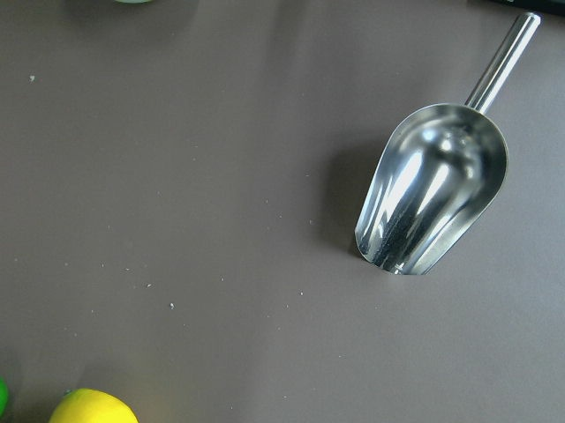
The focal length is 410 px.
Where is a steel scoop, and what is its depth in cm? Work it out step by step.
Position in the image: (440, 172)
Endpoints: (390, 271), (517, 17)
Apparent span = sqrt((517 - 390)^2 + (271 - 17)^2) = 284 px
Real span ≈ 23.5 cm
Depth = focal length * real span / apparent span = 410 * 23.5 / 284 = 33.9 cm
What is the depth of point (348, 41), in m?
0.392
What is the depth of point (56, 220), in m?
0.370
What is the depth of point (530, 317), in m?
0.354
